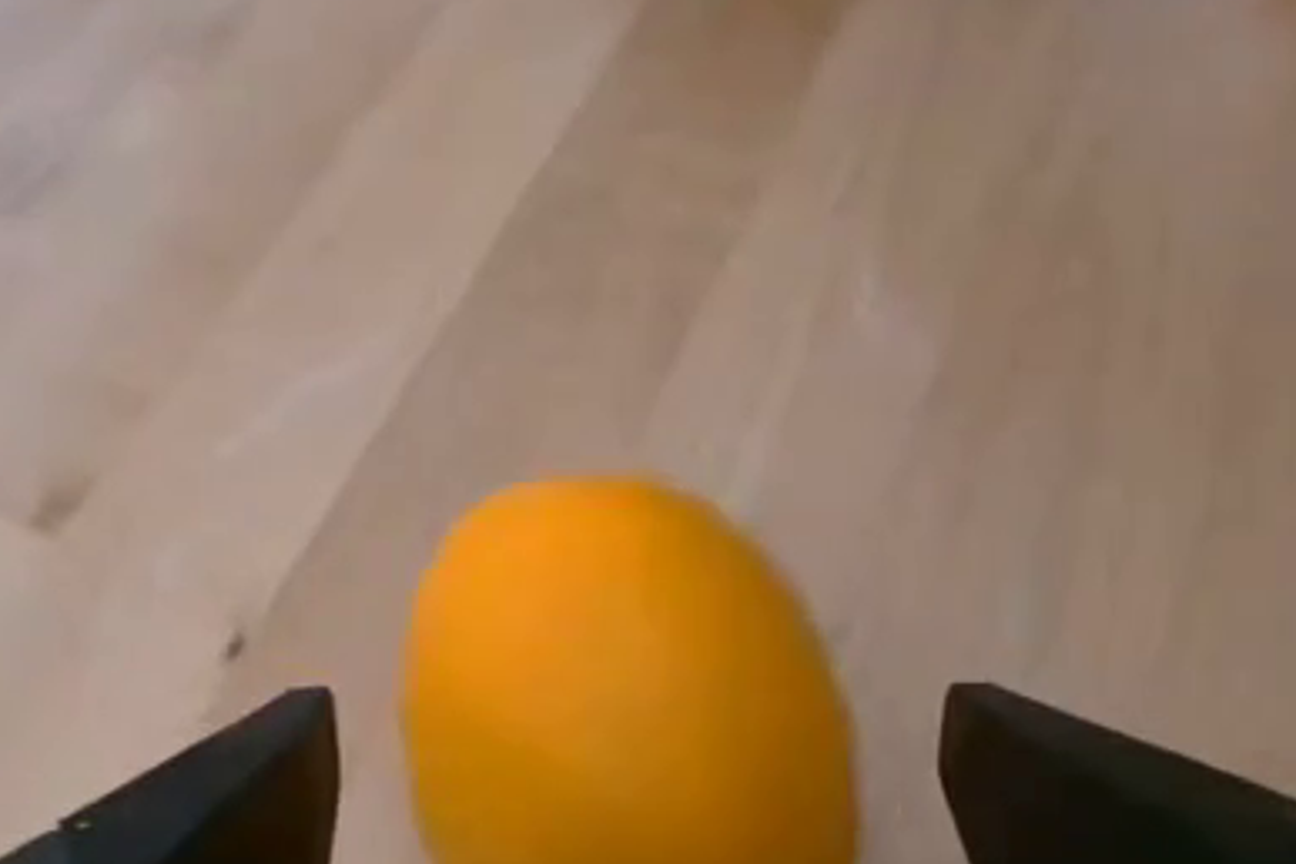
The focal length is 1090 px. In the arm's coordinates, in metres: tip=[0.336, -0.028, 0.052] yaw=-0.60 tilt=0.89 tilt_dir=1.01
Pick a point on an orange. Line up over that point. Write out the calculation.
Orange: pixel (627, 721)
Going straight down, the gripper lands at: (632, 778)
Gap right in the picture ≈ 0.000 m
Gap up in the picture ≈ 0.006 m
Picture right, in the arm's axes = (cos(yaw), sin(yaw)) = (cos(-0.60), sin(-0.60)) = (0.825, -0.565)
Picture up, in the arm's axes = (-sin(yaw), cos(yaw)) = (0.565, 0.825)
Move = gap right · picture right + gap up · picture up = 0.000 · (0.825, -0.565) + 0.006 · (0.565, 0.825) = (0.003, 0.005) m
Target = tip + move = (0.336, -0.028) + (0.003, 0.005) = (0.339, -0.023) m
Length of the move = √(0.003² + 0.005²) = 0.006 m
Lined up before moving (within 0.02 m)? 0.006 < 0.02, so yes
